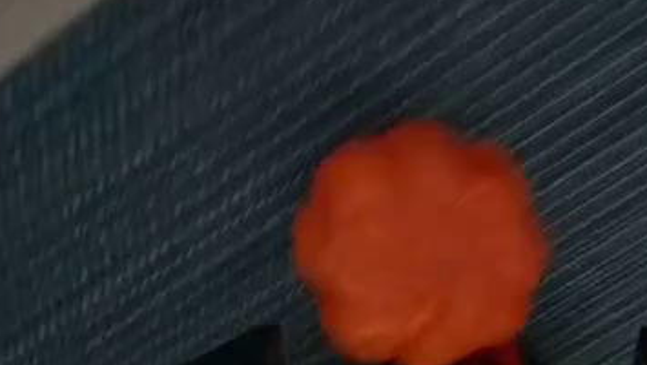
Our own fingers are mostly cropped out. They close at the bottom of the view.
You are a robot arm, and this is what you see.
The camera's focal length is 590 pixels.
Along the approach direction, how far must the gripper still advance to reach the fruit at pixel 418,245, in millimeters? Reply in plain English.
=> Approximately 57 millimeters.
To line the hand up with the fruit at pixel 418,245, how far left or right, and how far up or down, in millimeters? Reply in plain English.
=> That's 9 millimeters left and 1 millimeter up.
